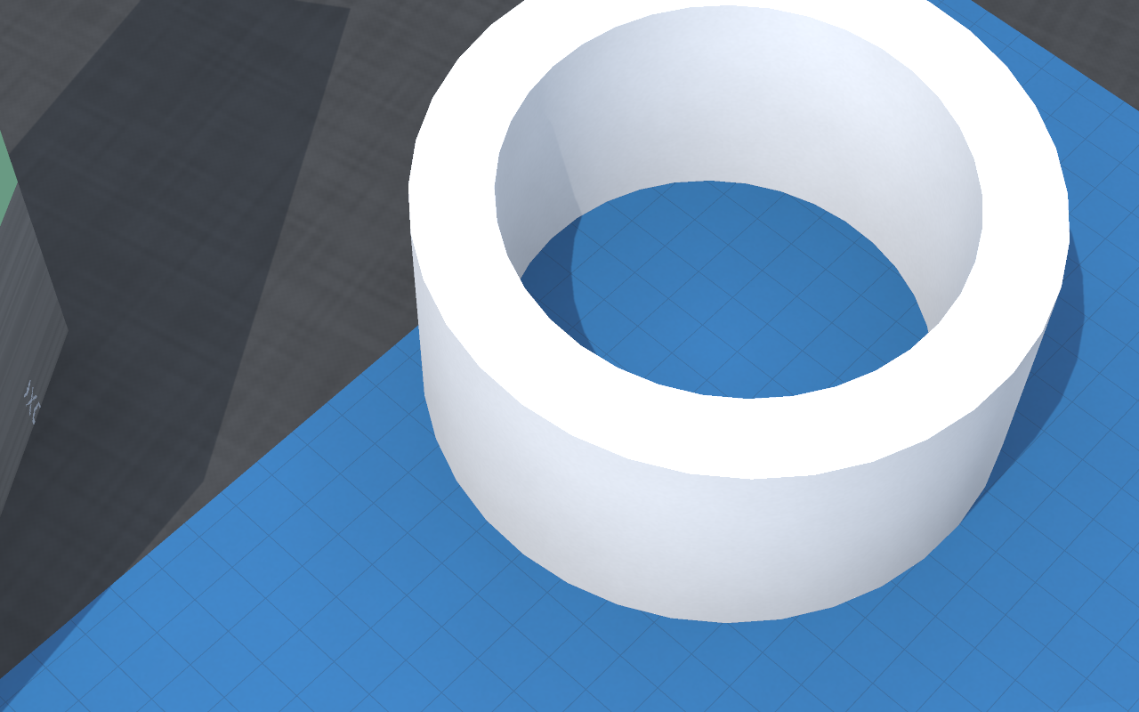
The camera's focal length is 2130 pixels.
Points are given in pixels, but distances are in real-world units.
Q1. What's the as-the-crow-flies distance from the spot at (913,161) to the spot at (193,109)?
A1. Approx. 13.6 cm

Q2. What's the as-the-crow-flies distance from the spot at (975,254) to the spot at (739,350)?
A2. Approx. 5.6 cm

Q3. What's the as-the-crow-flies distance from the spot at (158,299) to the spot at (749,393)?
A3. Approx. 10.6 cm

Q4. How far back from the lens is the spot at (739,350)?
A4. Approx. 37.3 cm

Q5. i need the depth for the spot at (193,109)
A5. Approx. 40.0 cm

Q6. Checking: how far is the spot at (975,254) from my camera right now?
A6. Approx. 33.0 cm

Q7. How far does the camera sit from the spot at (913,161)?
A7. Approx. 35.9 cm

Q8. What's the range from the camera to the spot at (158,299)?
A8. Approx. 37.8 cm

